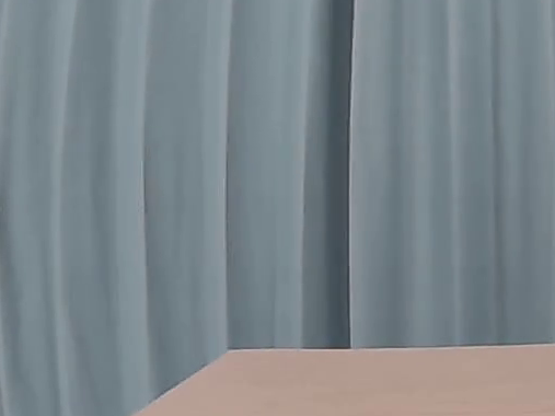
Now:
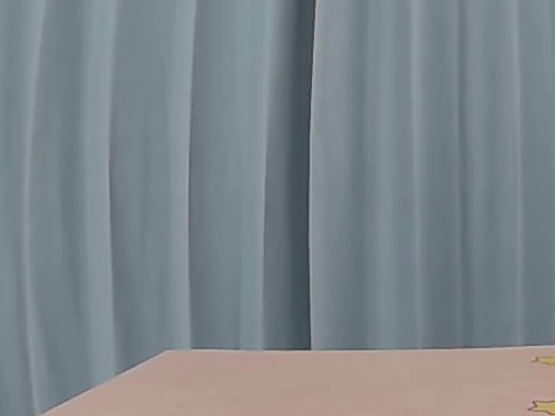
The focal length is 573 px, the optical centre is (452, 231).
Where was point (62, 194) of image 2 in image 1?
[94, 194]
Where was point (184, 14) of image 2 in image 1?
[220, 15]
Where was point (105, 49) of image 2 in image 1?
[138, 49]
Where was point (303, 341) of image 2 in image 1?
[343, 339]
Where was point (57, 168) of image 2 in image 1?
[88, 168]
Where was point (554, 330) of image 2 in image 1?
out of view
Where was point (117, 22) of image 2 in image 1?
[151, 22]
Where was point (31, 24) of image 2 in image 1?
[60, 23]
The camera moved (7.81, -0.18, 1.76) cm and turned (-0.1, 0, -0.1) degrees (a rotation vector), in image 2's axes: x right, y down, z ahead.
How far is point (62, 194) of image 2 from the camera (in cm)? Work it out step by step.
Match in image 1: (94, 194)
Lens distortion: too large to triangulate
Depth by eye ≈ 115.6 cm
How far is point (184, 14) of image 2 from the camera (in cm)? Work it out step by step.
Match in image 1: (220, 15)
Lens distortion: too large to triangulate
Depth by eye ≈ 112.7 cm
